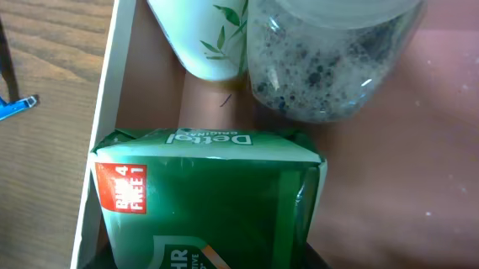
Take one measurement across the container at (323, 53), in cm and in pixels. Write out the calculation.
Real size: about 3.9 cm
Opposite edges: (248, 61), (396, 61)
Size in pixels = 396 - 248 = 148 px
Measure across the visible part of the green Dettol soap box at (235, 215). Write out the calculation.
Real size: about 4.9 cm
Opposite edges: (103, 215), (312, 215)
Size in pixels = 312 - 103 = 209 px
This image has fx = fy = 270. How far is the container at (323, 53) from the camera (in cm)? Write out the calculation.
Distance from the camera = focal length * real size / size in pixels = 270 * 3.9 / 148 = 7.1 cm
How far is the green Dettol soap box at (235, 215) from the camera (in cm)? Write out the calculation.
Distance from the camera = focal length * real size / size in pixels = 270 * 4.9 / 209 = 6.3 cm
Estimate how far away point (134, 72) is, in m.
0.108
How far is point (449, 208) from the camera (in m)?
0.151
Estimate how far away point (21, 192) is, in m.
0.196
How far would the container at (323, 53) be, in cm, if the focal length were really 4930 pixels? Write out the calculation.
Distance from the camera = focal length * real size / size in pixels = 4930 * 3.9 / 148 = 129.9 cm
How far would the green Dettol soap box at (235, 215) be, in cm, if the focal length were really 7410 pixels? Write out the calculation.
Distance from the camera = focal length * real size / size in pixels = 7410 * 4.9 / 209 = 173.7 cm
